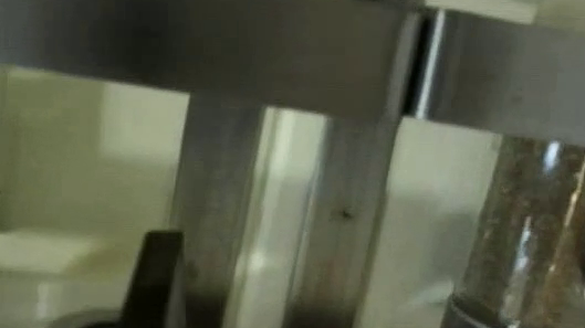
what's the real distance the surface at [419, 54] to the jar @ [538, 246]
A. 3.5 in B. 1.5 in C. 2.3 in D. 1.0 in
A. 3.5 in

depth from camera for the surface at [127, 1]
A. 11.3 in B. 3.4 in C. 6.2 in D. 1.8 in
C. 6.2 in

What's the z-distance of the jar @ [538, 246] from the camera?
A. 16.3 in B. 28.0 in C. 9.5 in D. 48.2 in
C. 9.5 in

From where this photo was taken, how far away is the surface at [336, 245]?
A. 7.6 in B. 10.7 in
B. 10.7 in

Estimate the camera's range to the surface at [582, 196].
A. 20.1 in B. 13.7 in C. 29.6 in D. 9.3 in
D. 9.3 in

